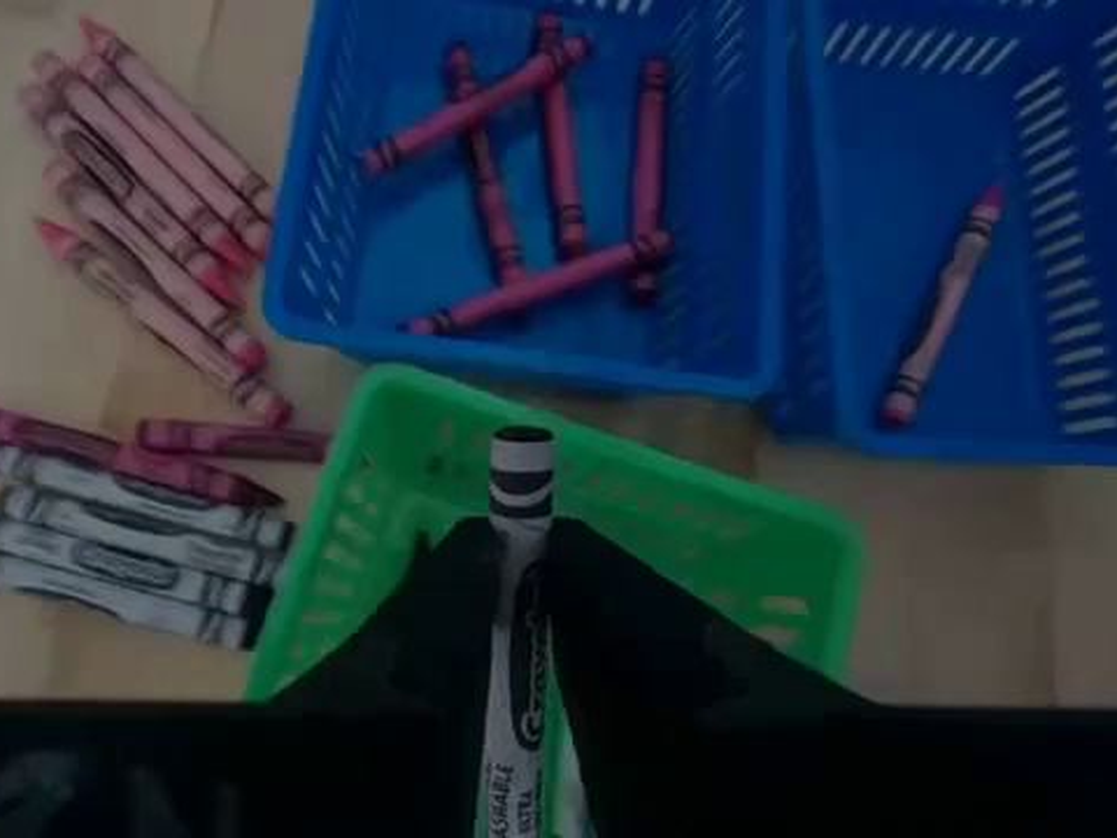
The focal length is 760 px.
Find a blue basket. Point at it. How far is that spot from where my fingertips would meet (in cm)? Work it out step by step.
Where the fingertips would meet: pixel (526, 558), depth ~ 11.0 cm
Blue basket: pixel (382, 252), depth ~ 22.1 cm
Forward = object depth - fingertip depth = 22.1 - 11.0 = 11.1 cm
Right of the fingertips ~ -3.2 cm
Down from the fingertips ~ -7.0 cm
Total distance = sqrt(forward**2 + right**2 + down**2) = sqrt(11.1**2 + (-3.2)**2 + (-7.0)**2) = 13.5 cm
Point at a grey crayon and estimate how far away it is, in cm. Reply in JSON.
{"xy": [252, 524], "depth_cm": 20.0}
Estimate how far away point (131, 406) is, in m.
0.209
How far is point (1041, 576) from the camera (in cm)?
21.8
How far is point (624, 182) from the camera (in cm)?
23.2
